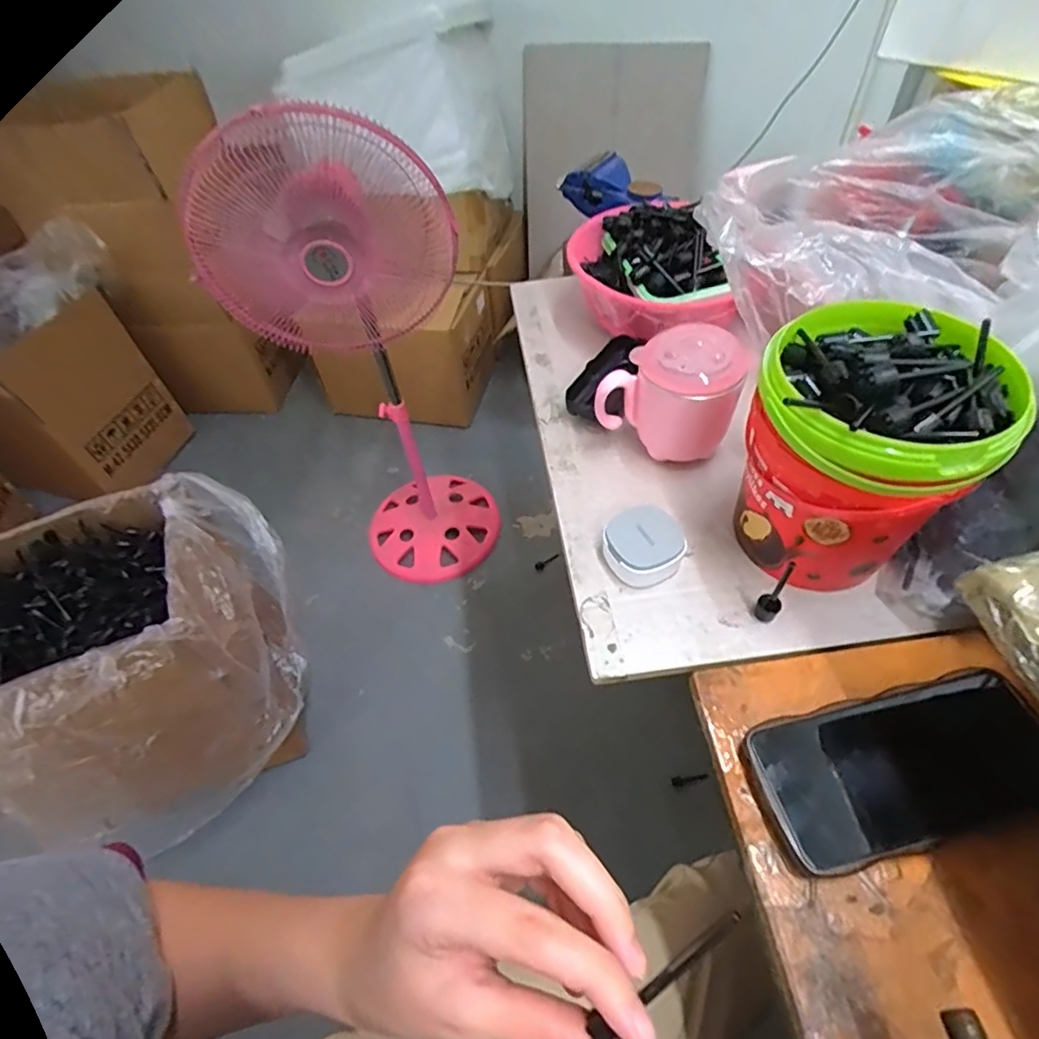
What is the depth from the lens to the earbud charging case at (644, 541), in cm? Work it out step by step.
Edges: (601, 546), (687, 546)
Actual span parallel to the image plane ≈ 6.4 cm
Span in pixels = 687 − 601 = 86 px
Focal length ≈ 580 px
Depth = focal length × actual span ÷ span in pixels = 580 × 6.4 ÷ 86 = 43.2 cm
